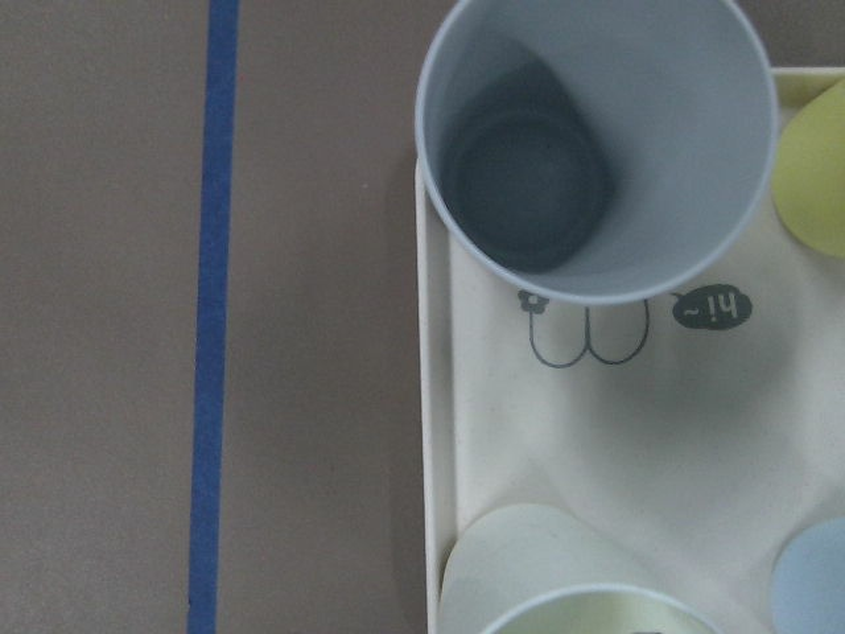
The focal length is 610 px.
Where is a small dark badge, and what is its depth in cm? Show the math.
Location: (717, 307)
Endpoints: (674, 307), (751, 307)
Size in pixels = 751 - 674 = 77 px
Physical size ≈ 2.8 cm
Depth = focal length * physical size / size in pixels = 610 * 2.8 / 77 = 22.2 cm
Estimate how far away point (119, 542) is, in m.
0.212
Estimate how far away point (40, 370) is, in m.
0.209
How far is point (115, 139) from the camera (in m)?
0.207
